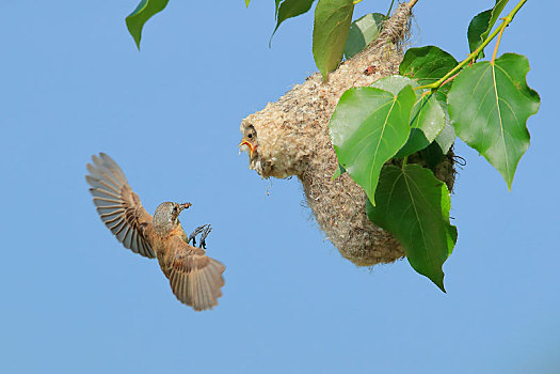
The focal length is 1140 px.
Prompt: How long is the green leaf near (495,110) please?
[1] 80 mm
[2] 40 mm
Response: [1] 80 mm

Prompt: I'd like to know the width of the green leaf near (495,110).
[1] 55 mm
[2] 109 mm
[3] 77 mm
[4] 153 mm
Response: [1] 55 mm

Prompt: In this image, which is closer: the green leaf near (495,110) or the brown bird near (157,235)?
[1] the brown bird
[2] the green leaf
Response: [2] the green leaf

